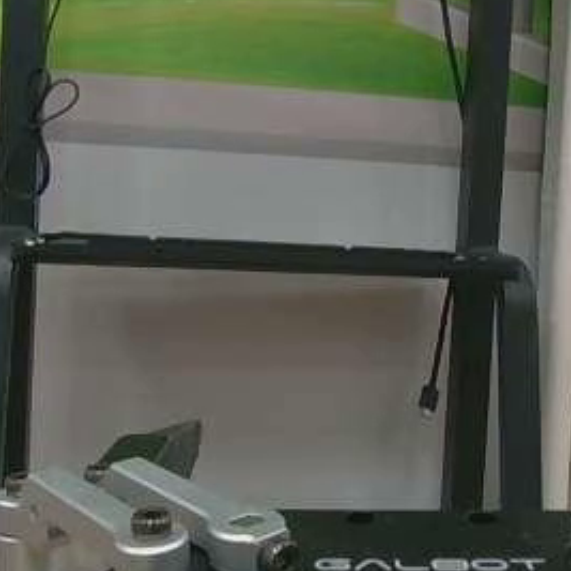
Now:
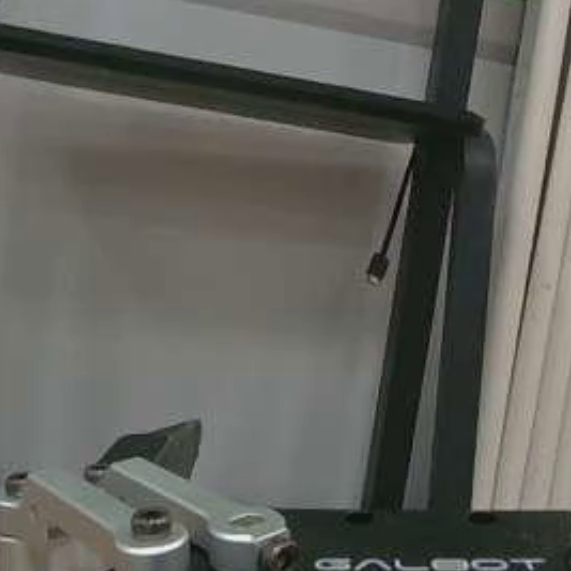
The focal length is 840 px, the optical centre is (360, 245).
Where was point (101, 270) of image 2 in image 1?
[162, 417]
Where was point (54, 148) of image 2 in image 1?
[107, 307]
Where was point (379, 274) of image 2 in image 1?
[430, 406]
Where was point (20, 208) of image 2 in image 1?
[80, 368]
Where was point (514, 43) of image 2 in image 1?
[539, 151]
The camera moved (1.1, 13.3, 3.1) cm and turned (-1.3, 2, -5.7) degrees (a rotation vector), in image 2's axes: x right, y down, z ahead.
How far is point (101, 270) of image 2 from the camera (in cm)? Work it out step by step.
In image 1: (162, 417)
Lens distortion: small
Without the rotation = (162, 417) rotated by (1.3, -2, 5.7) degrees = (116, 377)
Shift in y = 377 - 270 = 107 px
Pixels from centre = 377 - 245 = 132 px
Depth = (focal length * move down - pixels from centre * move ahead) / shift = (840 * 13.3 - 132 * 3.1) / 107 = (11172 - 409.2) / 107 = 10762.8 / 107 = 100.6 cm
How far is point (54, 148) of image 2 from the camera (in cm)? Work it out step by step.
In image 1: (107, 307)
Lens distortion: small
Without the rotation = (107, 307) rotated by (1.3, -2, 5.7) degrees = (71, 261)
Shift in y = 261 - 148 = 113 px
Pixels from centre = 261 - 245 = 16 px
Depth = (focal length * move down - pixels from centre * move ahead) / shift = (840 * 13.3 - 16 * 3.1) / 113 = (11172 - 49.6) / 113 = 11122.4 / 113 = 98.4 cm
